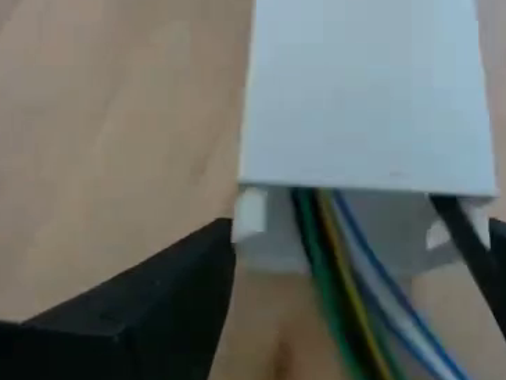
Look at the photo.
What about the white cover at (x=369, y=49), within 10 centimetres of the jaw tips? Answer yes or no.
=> yes
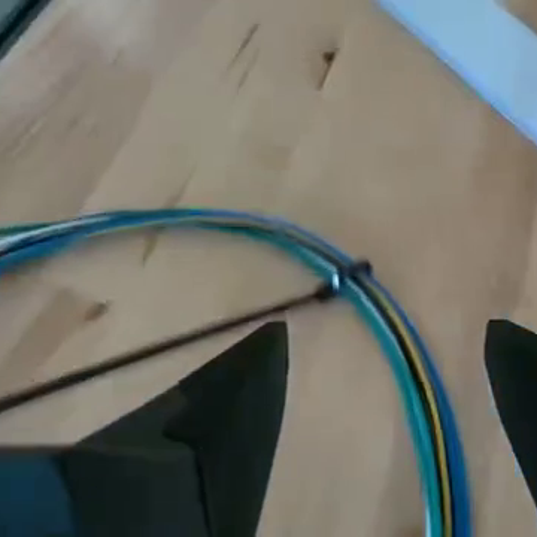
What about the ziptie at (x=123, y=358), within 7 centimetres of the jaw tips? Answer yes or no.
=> no
